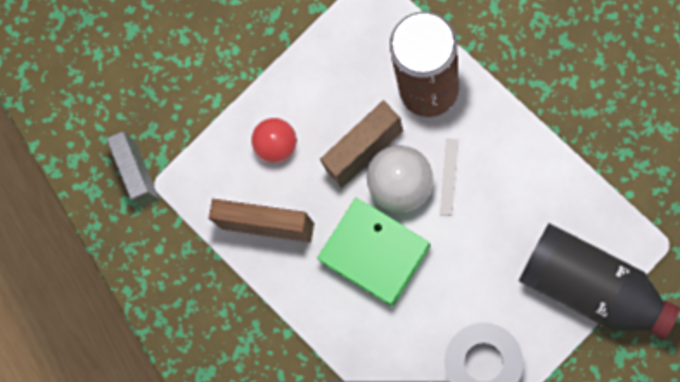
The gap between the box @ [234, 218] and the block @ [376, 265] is 1.5 centimetres.
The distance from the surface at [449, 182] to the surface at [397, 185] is 6.6 centimetres.
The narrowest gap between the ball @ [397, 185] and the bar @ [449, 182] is 1.4 centimetres.
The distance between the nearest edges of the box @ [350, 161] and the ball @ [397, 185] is 0.6 centimetres.
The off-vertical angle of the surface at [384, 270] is 90 degrees.
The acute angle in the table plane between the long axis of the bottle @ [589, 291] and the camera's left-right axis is 29 degrees.
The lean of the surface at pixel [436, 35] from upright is 90 degrees.
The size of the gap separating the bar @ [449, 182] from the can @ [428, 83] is 2.1 centimetres.
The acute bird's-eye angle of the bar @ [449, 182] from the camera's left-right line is 84 degrees.
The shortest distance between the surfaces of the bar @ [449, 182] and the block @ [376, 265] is 2.7 centimetres.
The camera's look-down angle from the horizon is 78 degrees.
